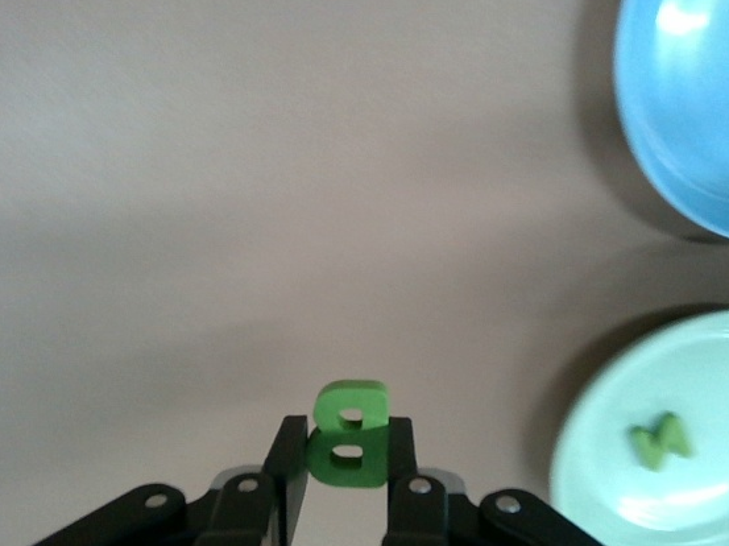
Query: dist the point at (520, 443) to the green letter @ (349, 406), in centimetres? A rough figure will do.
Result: 21
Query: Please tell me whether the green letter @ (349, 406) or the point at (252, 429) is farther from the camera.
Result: point at (252, 429)
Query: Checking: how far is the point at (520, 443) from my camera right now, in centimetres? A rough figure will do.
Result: 32
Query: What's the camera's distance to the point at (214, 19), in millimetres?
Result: 247
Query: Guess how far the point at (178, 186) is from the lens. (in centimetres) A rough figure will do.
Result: 27
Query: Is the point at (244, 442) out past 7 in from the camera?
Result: Yes
